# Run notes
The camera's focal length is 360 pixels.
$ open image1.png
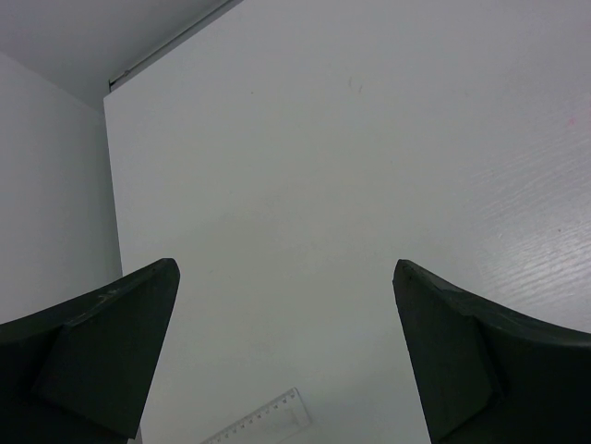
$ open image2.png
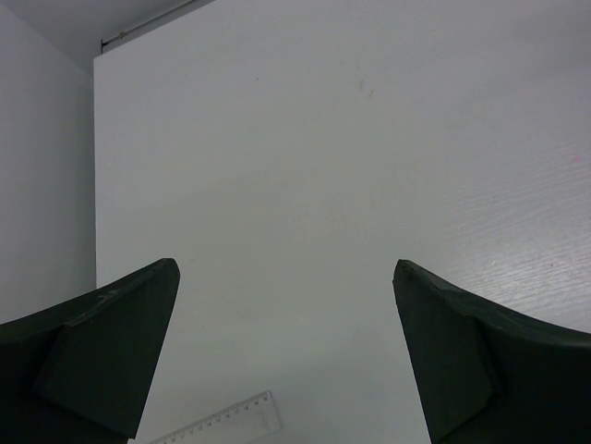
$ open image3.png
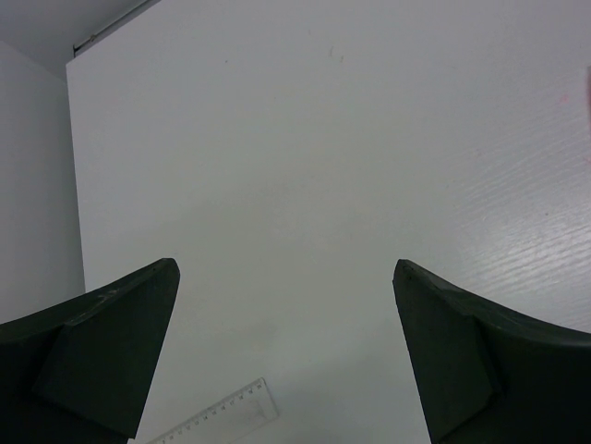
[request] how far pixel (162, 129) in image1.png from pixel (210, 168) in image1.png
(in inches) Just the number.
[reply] 4.5
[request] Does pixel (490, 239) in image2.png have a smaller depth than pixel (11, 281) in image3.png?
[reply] Yes.
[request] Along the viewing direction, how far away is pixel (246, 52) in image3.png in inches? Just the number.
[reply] 15.9
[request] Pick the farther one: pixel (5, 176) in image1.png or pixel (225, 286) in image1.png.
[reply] pixel (5, 176) in image1.png
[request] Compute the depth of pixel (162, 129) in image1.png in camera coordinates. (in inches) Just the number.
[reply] 19.4
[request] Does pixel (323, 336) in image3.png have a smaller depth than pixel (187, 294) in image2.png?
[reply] Yes.
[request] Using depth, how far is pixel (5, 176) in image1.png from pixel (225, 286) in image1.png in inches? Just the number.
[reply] 13.3
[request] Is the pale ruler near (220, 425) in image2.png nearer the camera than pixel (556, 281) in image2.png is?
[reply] No.
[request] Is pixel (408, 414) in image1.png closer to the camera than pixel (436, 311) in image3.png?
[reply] No.
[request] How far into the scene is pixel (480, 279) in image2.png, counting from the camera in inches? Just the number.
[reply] 11.6
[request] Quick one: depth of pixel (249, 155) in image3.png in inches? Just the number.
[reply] 14.5
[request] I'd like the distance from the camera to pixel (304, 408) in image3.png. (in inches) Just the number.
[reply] 11.4
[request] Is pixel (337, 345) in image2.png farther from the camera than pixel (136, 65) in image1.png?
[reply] No.
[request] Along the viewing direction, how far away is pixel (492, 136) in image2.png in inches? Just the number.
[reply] 12.7
